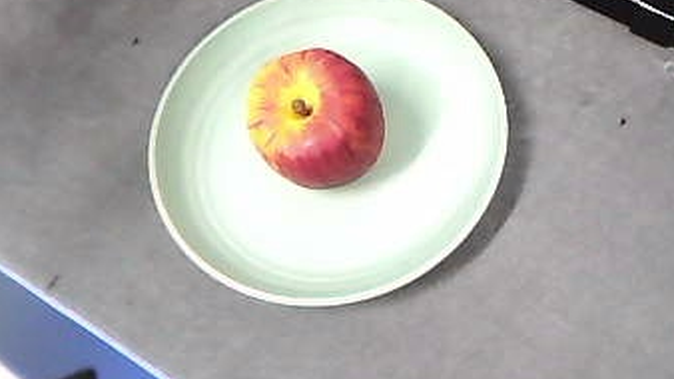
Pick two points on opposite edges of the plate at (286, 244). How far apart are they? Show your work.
True span ≈ 19.7 cm
Edge pixels: (150, 161), (508, 128)
Apparent span = √((508 - 150)² + (161 - 128)²) = 360 px
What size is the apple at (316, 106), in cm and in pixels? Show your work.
True span ≈ 7.1 cm
Edge pixels: (316, 48), (316, 188)
Apparent span = 188 - 48 = 140 px
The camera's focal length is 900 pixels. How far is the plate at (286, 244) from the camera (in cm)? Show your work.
Depth = focal length · true span / apparent span = 900 · 19.7 / 360 = 49.2 cm
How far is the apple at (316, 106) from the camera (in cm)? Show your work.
Depth = focal length · true span / apparent span = 900 · 7.1 / 140 = 45.6 cm
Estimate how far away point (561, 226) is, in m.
0.484
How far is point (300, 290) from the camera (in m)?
0.471
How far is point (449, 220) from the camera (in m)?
0.476
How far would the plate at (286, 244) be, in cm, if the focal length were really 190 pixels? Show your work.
Depth = focal length · true span / apparent span = 190 · 19.7 / 360 = 10.4 cm
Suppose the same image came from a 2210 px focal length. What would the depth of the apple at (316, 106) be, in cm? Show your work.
Depth = focal length · true span / apparent span = 2210 · 7.1 / 140 = 112.1 cm
